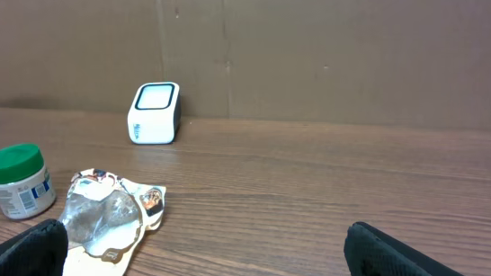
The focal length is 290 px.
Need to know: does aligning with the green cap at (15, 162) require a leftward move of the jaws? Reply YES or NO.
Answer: YES
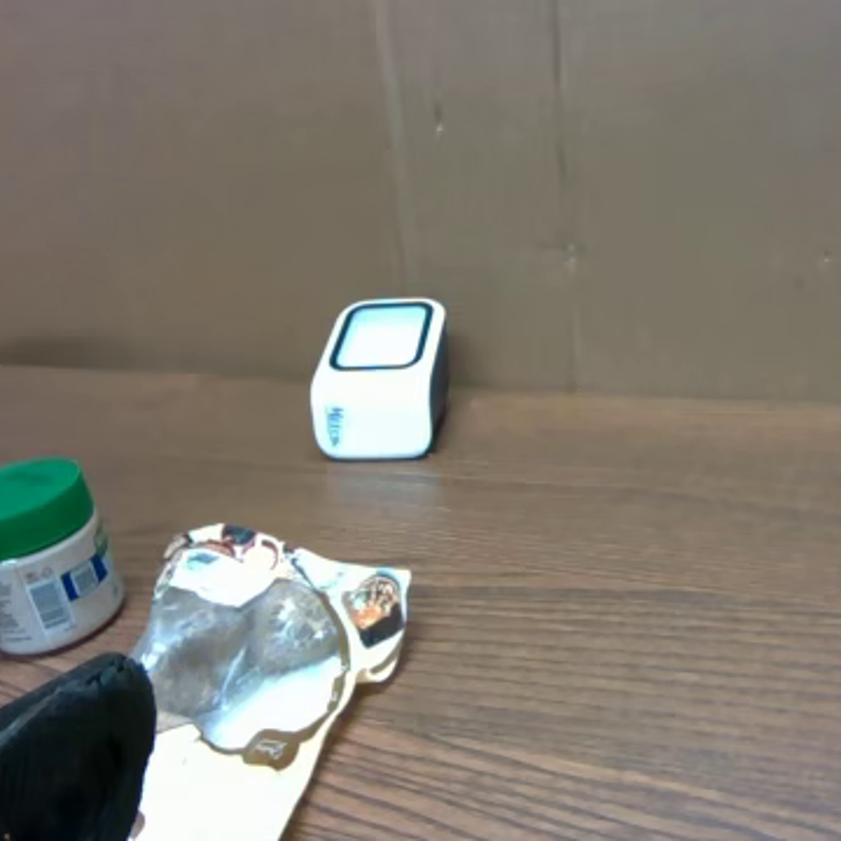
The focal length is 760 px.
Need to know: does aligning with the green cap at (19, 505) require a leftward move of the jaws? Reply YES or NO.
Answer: YES
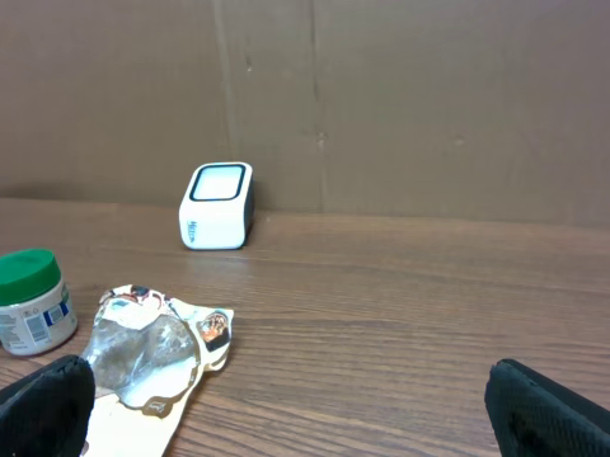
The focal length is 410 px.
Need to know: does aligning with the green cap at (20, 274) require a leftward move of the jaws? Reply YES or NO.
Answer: YES
